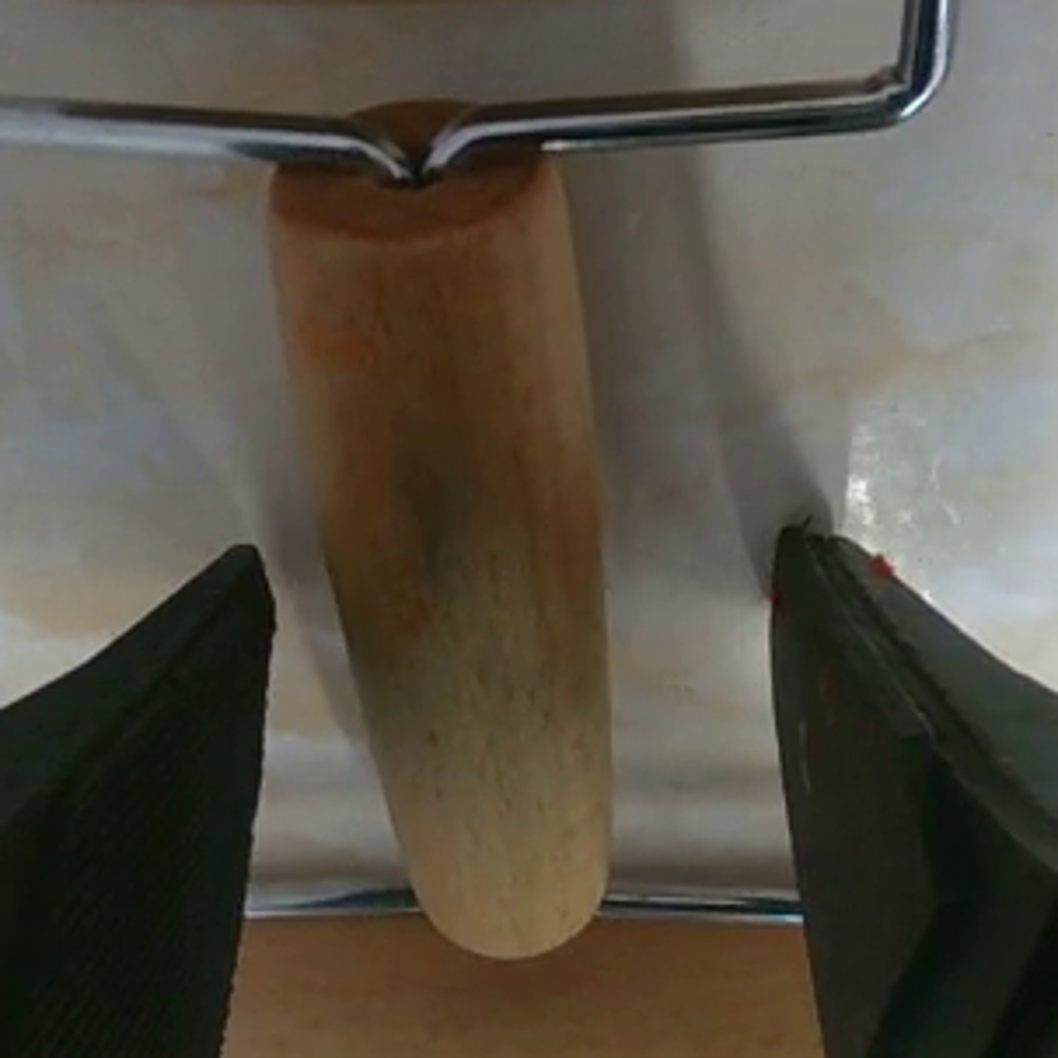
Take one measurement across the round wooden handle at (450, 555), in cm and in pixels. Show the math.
Actual size ≈ 2.3 cm
Edge pixels: (328, 573), (598, 535)
Size in the image = √((598 − 328)² + (573 − 535)²) = 273 px
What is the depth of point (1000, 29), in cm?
11.4
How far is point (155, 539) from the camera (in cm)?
15.2
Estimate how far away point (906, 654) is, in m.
0.116
